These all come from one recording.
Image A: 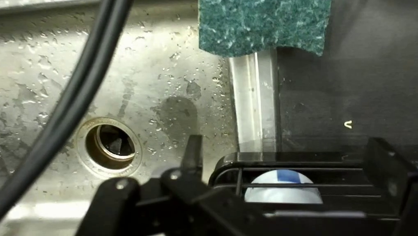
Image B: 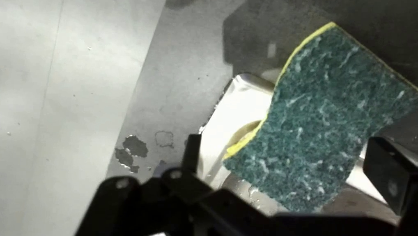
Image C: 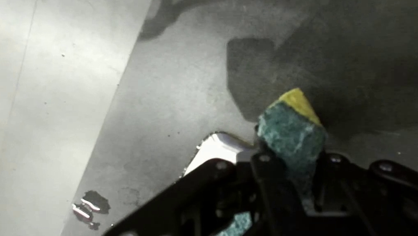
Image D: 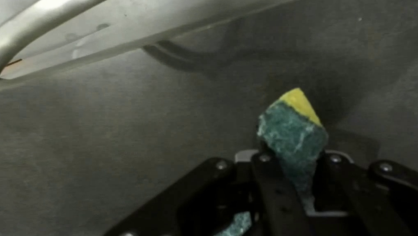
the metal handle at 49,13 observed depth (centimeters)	25
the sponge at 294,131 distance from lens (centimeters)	13
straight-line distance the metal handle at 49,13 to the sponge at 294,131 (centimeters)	22
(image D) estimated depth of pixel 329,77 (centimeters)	16
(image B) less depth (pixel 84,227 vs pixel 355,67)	pixel 84,227
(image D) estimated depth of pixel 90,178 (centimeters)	21
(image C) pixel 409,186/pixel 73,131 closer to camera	pixel 409,186
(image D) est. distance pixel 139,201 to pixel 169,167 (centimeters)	4
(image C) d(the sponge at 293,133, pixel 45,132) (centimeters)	139
